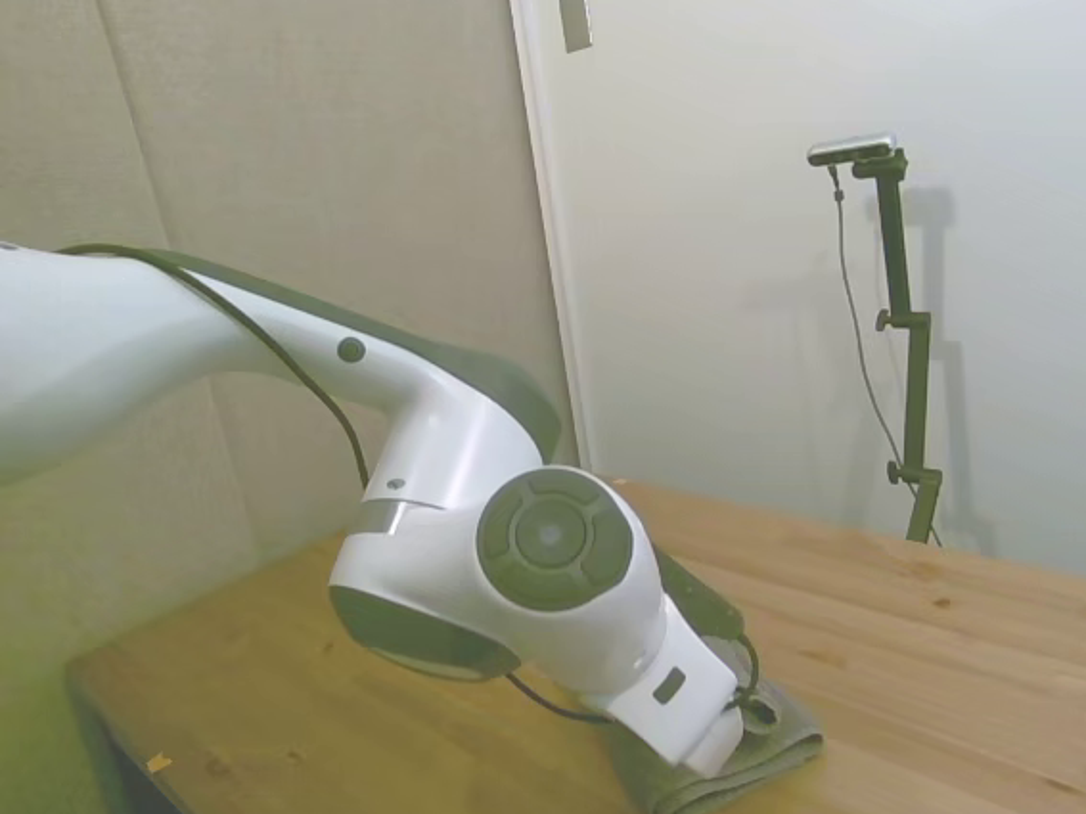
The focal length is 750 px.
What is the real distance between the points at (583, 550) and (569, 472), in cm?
4.0
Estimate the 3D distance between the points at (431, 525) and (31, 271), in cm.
20.2
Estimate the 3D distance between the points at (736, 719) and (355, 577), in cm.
25.1
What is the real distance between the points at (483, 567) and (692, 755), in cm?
20.7
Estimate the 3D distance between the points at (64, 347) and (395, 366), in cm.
15.2
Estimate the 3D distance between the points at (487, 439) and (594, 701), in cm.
16.5
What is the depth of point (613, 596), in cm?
33.9
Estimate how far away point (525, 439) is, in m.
0.434
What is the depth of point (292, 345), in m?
0.391
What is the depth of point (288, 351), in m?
0.393
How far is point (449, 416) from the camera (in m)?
0.420
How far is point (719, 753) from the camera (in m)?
0.465
